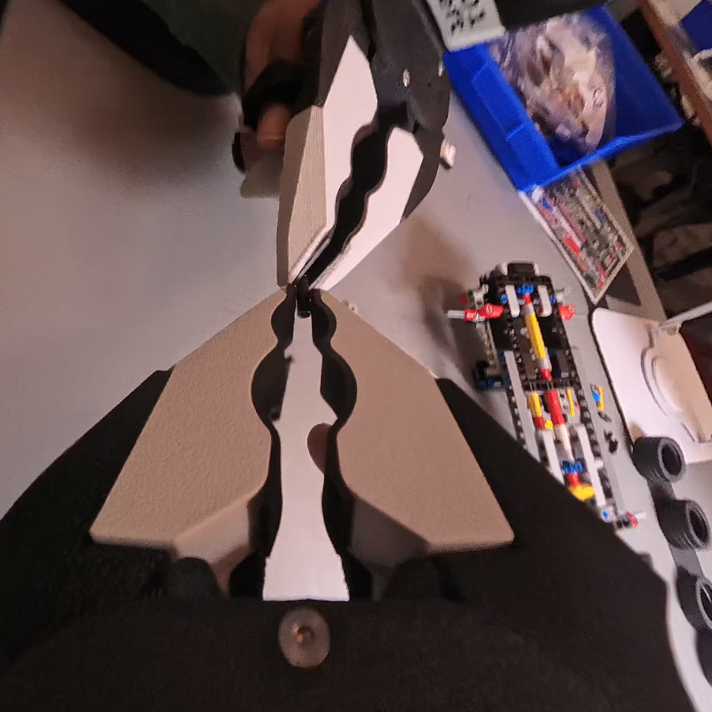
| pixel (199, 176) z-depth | 0.266 m. |
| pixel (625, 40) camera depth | 0.613 m. |
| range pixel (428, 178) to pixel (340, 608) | 0.202 m. |
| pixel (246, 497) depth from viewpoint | 0.069 m. |
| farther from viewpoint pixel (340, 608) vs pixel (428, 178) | Pixel (428, 178). |
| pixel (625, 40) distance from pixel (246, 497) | 0.799 m. |
